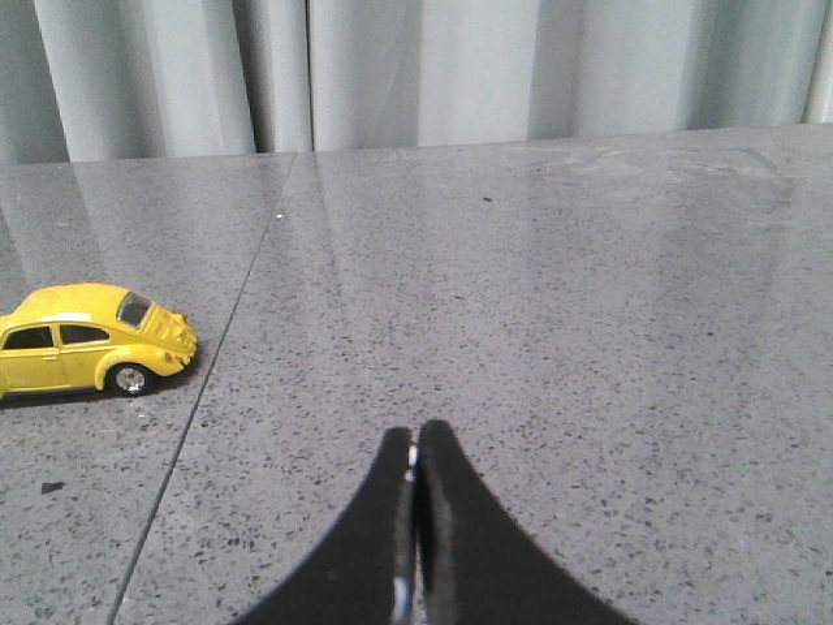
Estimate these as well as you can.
remaining TCP advance to the beetle seen at (89, 341) ... 14.8 cm
required lateral move for the beetle seen at (89, 341) ... left
